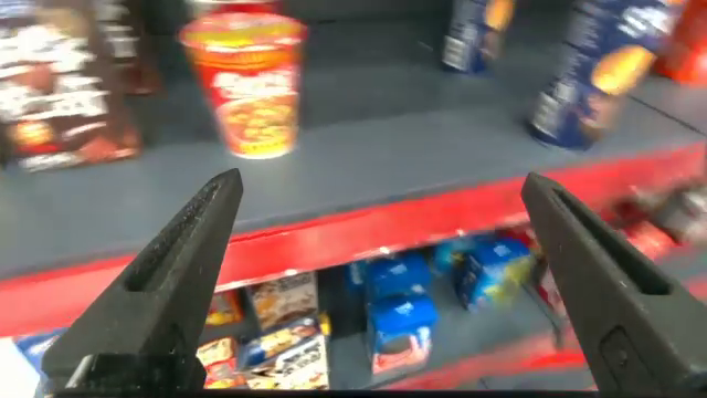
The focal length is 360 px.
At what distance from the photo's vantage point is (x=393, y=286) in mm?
566

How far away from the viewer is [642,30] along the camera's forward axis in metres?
0.293

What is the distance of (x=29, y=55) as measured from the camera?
9.93 inches

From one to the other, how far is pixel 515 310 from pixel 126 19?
73.8 centimetres

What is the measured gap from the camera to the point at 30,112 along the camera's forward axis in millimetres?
275

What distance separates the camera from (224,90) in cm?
28.5

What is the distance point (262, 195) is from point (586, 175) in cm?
31.5

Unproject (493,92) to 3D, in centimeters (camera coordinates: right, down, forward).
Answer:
(17.9, -14.3, 46.7)

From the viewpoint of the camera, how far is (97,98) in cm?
28.5

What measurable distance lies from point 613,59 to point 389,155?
20.8cm

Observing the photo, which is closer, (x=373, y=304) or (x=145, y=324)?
(x=145, y=324)

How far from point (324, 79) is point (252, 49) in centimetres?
22.2

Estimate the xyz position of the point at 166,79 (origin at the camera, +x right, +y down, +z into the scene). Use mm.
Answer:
(-235, -155, 448)

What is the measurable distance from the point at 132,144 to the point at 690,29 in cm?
69.7

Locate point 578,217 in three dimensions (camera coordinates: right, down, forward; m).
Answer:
(0.061, 0.004, 0.099)

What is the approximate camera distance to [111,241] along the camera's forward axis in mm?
259

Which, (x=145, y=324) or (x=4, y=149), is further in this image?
(x=4, y=149)

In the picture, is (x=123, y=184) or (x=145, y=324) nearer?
(x=145, y=324)

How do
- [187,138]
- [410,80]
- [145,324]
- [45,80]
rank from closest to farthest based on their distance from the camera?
[145,324], [45,80], [187,138], [410,80]

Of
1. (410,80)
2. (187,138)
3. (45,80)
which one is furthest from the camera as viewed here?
(410,80)

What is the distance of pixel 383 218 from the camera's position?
0.305 m

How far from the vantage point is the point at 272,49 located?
0.269 meters

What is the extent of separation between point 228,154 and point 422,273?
368 mm
